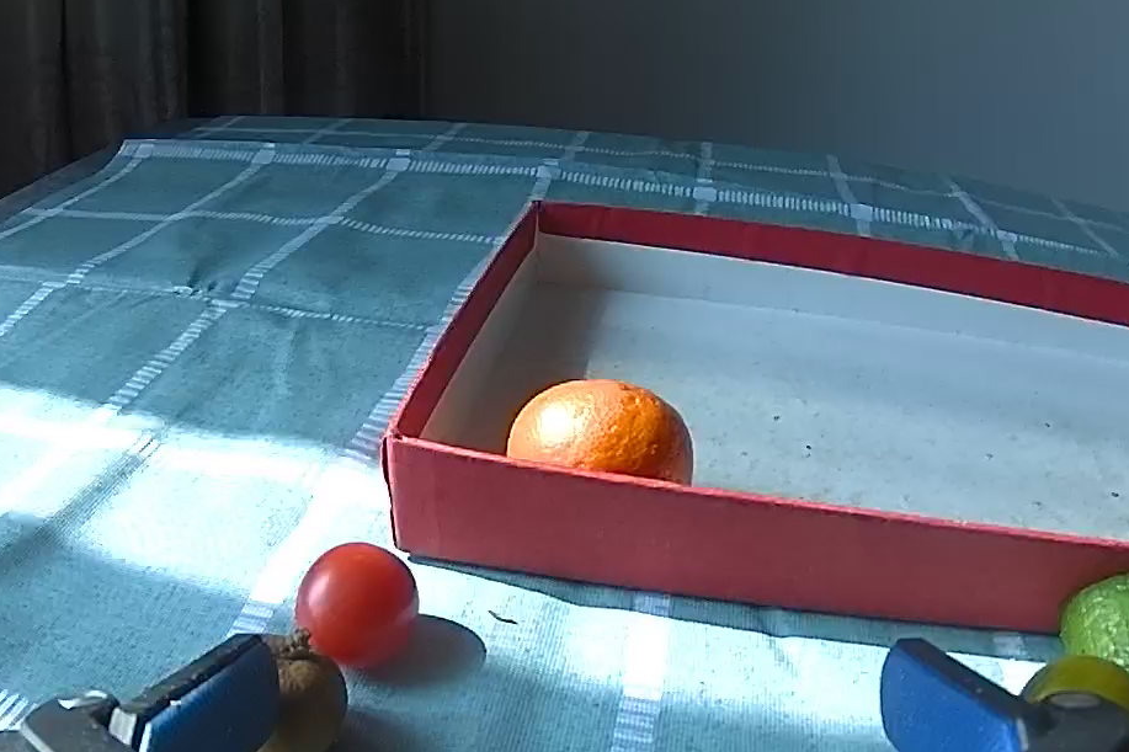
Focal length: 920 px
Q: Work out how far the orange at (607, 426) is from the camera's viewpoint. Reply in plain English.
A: Looking through the camera, the orange at (607, 426) is about 206 mm away.
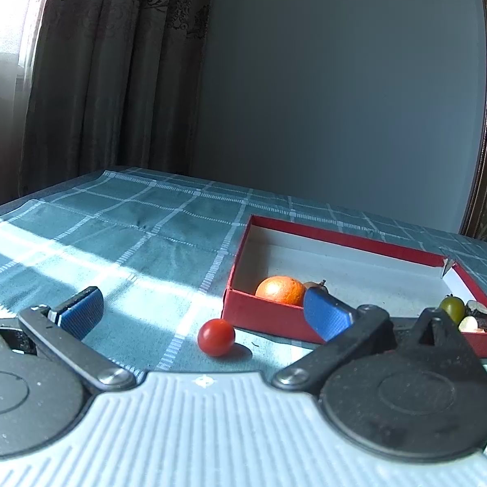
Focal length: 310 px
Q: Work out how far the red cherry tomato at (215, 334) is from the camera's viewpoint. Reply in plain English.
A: Looking through the camera, the red cherry tomato at (215, 334) is about 193 mm away.
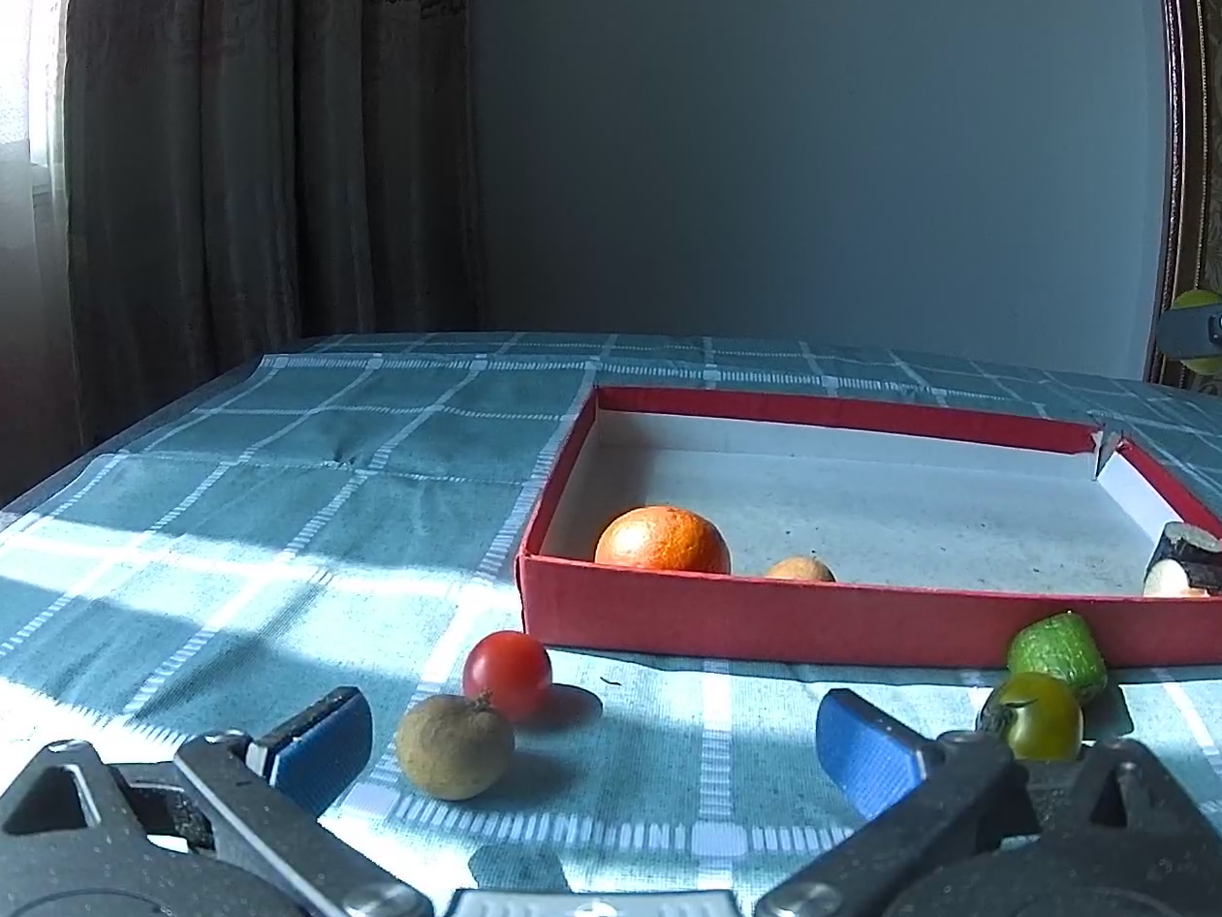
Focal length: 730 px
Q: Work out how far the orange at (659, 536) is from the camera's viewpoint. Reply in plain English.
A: Looking through the camera, the orange at (659, 536) is about 227 mm away.
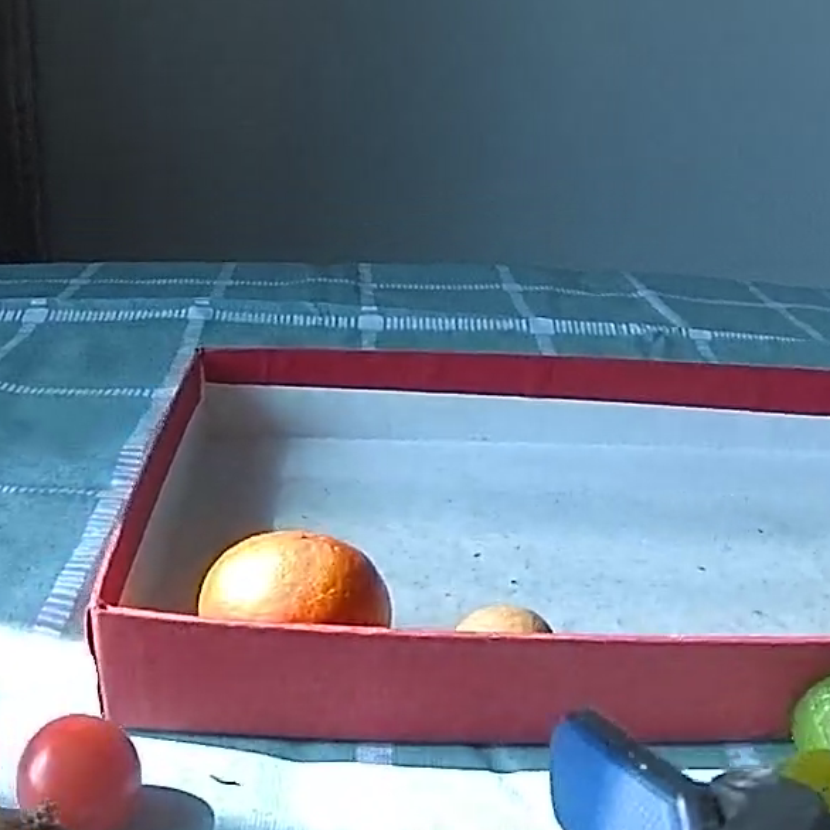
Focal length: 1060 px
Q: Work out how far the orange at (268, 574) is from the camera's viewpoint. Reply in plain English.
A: Looking through the camera, the orange at (268, 574) is about 236 mm away.
